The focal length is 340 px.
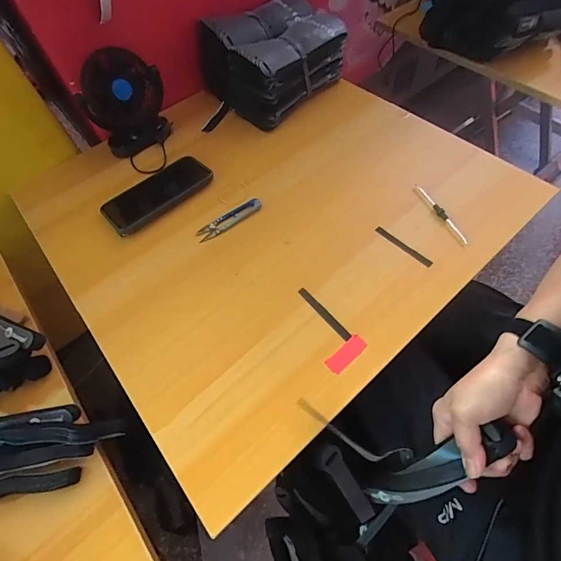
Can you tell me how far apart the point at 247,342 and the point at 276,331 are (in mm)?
36

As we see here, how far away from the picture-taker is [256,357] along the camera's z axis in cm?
38.5

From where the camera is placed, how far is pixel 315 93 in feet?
2.035

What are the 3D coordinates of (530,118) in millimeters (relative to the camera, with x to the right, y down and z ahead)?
(914, -592, 1226)

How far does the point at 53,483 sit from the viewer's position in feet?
1.204

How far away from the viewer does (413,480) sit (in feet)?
1.172

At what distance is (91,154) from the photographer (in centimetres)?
61.3

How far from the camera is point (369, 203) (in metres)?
0.492

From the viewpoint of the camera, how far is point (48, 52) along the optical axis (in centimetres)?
49.8

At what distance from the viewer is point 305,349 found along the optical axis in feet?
1.267

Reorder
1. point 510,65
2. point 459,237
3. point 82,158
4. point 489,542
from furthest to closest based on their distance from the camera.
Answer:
point 510,65 → point 82,158 → point 459,237 → point 489,542

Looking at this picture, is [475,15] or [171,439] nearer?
[171,439]

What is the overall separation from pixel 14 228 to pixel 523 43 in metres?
1.023

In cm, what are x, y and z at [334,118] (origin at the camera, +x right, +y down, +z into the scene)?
(9.3, -27.9, 58.0)

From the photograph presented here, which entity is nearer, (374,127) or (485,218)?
(485,218)

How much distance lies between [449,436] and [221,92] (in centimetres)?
64.8

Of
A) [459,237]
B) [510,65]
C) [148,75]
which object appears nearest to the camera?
[459,237]

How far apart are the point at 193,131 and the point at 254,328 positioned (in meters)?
0.391

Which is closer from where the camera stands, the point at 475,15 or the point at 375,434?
the point at 375,434

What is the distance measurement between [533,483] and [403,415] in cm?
12.8

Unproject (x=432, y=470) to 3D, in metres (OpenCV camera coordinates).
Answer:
(0.154, 0.191, 0.347)

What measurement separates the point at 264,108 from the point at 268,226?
0.740 feet

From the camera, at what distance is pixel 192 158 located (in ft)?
1.814
